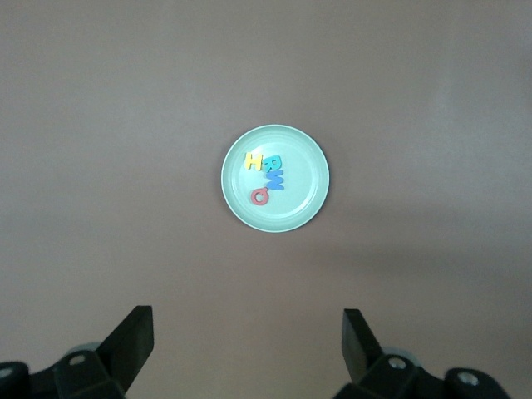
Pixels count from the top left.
Given a maximum jaw aperture of 4 inches, is the mint green plate at pixel x=291, y=207 narrow enough to be grasped between the jaws?
Answer:
No
what's the camera-frame offset from the mint green plate at pixel x=291, y=207 to the letter at pixel x=250, y=161 (left/right, up/down, forward/back)? (in inches) Count right and up and forward as positive.
Answer:
-3, 3, 0
